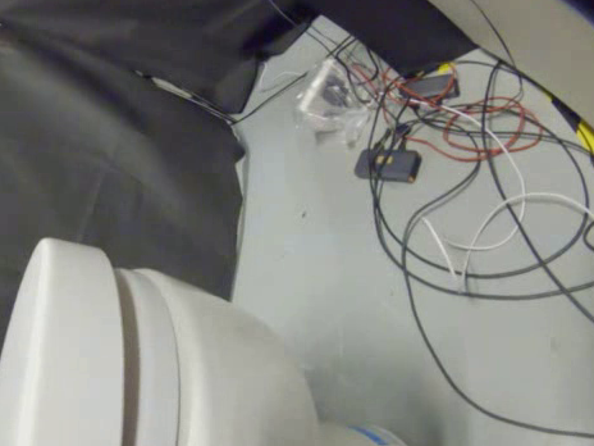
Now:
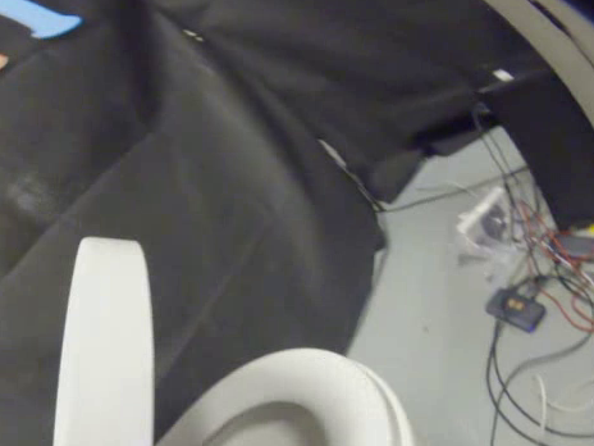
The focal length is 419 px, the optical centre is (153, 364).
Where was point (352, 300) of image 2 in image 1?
[225, 216]
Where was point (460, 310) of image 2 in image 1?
[331, 185]
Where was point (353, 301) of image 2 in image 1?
[227, 216]
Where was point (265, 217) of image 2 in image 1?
[98, 166]
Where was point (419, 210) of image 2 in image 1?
[267, 109]
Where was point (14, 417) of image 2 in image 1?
out of view
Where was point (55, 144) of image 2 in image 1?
out of view
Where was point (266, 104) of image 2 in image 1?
[67, 60]
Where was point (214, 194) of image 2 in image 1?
[35, 162]
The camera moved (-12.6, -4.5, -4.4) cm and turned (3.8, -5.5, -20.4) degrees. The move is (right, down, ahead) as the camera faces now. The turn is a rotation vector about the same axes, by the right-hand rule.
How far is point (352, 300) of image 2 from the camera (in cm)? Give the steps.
Same point in image 1: (225, 216)
Lens distortion: too large to triangulate
Estimated depth ≈ 94.0 cm
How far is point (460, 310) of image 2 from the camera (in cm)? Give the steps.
Same point in image 1: (331, 185)
Lens distortion: too large to triangulate
Estimated depth ≈ 65.1 cm
